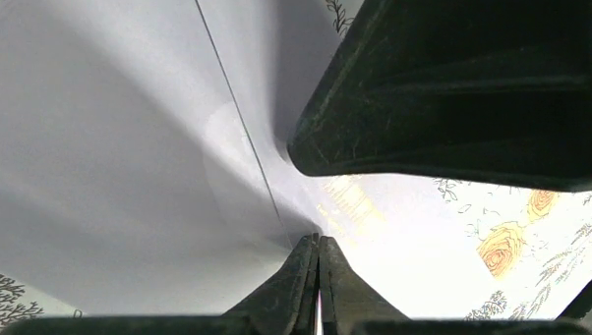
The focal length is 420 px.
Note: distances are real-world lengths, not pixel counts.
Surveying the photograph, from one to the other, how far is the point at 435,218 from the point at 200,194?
0.102 meters

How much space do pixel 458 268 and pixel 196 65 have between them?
6.07 inches

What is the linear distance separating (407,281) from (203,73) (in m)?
0.126

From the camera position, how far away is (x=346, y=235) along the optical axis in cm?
15.8

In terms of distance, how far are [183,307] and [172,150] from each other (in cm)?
5.5

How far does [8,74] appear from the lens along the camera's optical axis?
0.322 ft

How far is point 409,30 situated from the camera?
0.091 meters

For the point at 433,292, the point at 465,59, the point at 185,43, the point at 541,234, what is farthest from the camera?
the point at 541,234

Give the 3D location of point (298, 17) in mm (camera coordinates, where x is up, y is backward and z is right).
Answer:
(42, -121, 1)

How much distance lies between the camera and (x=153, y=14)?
106mm

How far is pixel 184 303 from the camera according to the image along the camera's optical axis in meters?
0.138

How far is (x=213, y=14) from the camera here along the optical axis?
112mm

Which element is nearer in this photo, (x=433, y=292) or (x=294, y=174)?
(x=294, y=174)

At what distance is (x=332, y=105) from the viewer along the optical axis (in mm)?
108

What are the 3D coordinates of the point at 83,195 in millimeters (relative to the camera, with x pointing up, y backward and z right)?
(-7, -114, -55)

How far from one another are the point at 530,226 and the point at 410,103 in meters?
0.156

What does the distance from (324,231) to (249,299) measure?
0.223 ft

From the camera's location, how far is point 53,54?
100 millimetres

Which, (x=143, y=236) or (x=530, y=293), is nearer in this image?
(x=143, y=236)

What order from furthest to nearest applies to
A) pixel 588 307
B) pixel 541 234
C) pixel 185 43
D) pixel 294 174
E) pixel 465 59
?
pixel 588 307 → pixel 541 234 → pixel 294 174 → pixel 185 43 → pixel 465 59

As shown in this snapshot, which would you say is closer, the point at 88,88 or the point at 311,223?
the point at 88,88

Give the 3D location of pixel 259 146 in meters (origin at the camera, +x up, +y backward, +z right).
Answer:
(0.006, -0.130, -0.011)

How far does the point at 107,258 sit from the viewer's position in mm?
122
